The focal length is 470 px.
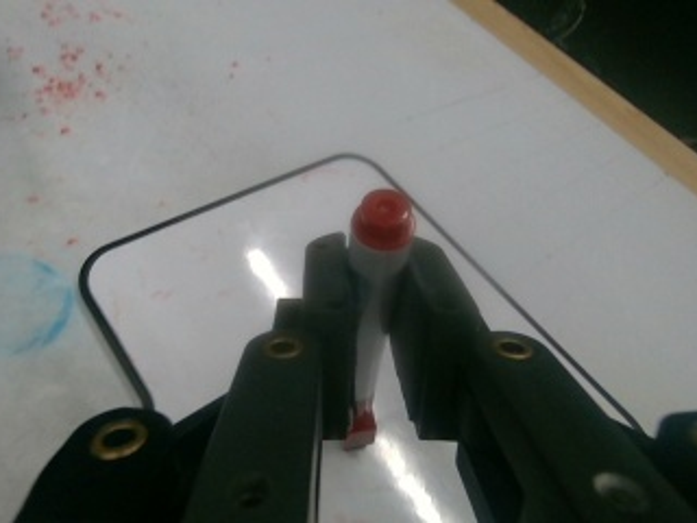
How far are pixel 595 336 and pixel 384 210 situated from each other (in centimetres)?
19.2

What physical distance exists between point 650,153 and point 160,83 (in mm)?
369

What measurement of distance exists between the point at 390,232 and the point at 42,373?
14.3 centimetres

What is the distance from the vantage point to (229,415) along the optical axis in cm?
6.0

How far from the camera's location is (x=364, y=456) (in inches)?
6.63

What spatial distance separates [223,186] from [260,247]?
0.043 m

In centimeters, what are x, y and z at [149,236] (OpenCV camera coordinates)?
(-8.5, -1.1, 19.9)

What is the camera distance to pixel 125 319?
17.5cm

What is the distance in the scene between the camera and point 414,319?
86mm

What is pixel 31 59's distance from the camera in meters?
0.247

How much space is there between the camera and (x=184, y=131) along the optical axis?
9.64 inches

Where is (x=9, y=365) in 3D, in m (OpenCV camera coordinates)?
(-0.118, 0.036, 0.159)

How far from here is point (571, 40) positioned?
1.781m

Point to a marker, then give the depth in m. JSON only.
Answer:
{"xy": [373, 286], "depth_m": 0.095}

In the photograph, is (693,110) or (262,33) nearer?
(262,33)

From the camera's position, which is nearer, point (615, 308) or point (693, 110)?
point (615, 308)

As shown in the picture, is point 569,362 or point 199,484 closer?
point 199,484

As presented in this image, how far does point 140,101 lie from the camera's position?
24.9 centimetres
